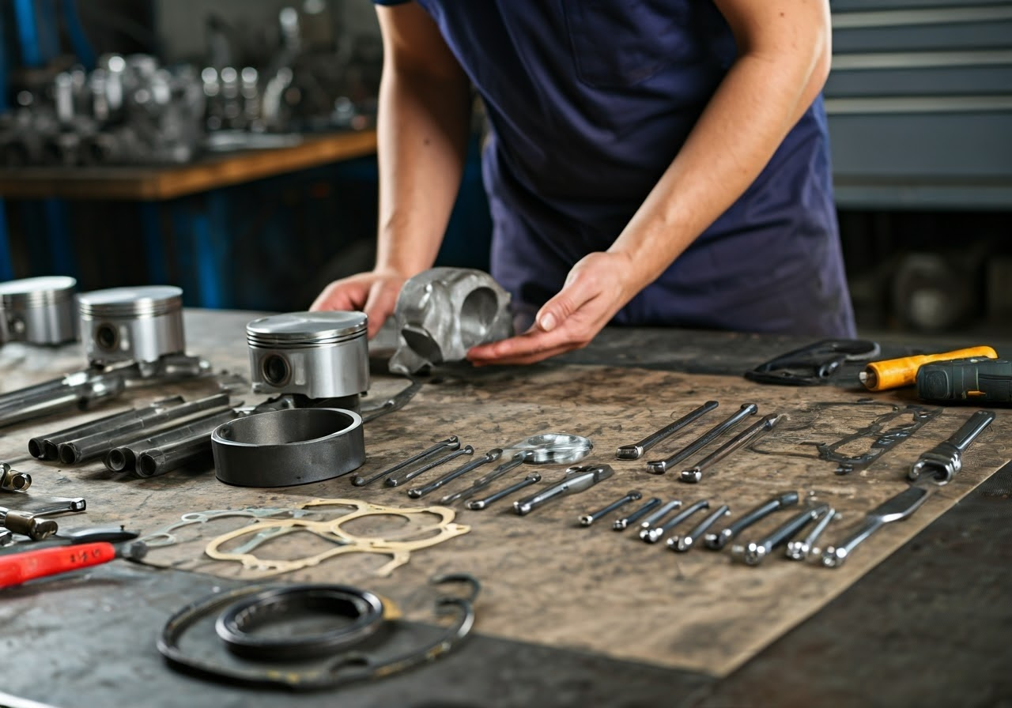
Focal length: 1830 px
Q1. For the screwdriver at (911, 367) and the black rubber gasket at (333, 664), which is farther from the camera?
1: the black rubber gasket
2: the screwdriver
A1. 2

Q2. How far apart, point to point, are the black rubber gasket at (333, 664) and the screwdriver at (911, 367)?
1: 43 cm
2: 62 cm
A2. 2

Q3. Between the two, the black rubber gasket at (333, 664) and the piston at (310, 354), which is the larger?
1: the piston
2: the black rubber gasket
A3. 2

